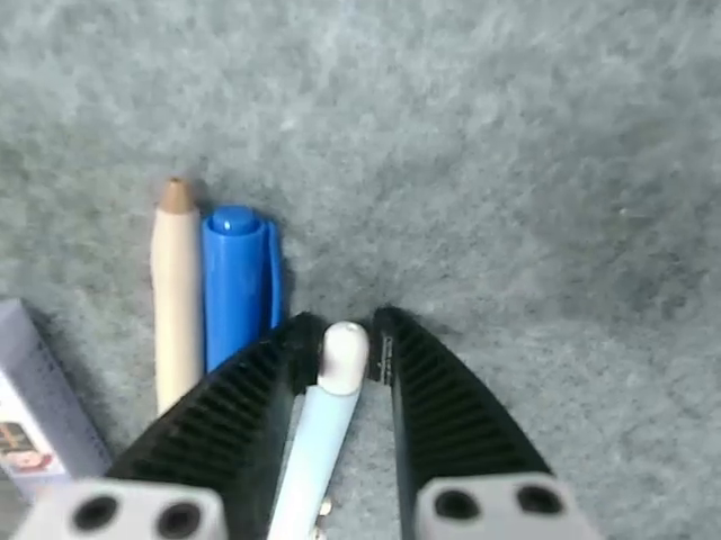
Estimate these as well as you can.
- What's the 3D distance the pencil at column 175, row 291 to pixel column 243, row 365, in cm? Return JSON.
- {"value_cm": 2.2}
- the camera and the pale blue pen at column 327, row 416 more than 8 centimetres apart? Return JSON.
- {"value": true}
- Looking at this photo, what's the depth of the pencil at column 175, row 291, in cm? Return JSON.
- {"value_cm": 10.9}
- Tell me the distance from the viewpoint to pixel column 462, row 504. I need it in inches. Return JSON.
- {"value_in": 3.0}
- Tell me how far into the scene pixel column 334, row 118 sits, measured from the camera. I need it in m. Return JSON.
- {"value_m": 0.094}
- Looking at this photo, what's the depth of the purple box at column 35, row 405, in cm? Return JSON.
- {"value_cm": 11.8}
